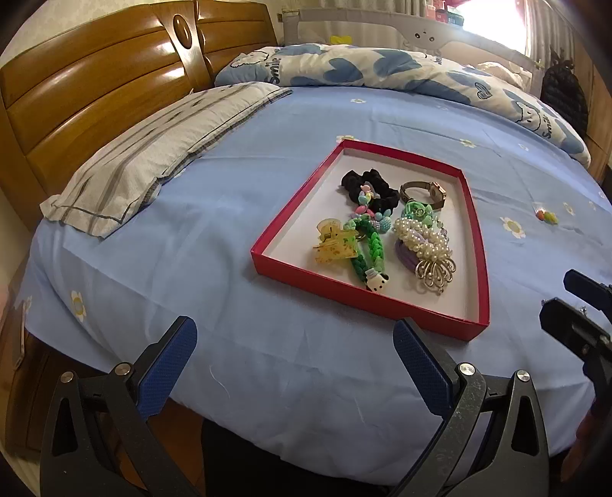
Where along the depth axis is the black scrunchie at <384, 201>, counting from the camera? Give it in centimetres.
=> 25.5 cm
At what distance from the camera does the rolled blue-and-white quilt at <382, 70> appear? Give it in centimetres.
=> 65.8 cm
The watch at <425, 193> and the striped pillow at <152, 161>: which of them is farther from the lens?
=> The striped pillow
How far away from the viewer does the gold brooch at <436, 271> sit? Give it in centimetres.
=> 19.0 cm
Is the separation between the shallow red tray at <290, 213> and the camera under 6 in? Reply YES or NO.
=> NO
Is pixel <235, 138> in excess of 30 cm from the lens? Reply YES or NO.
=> YES
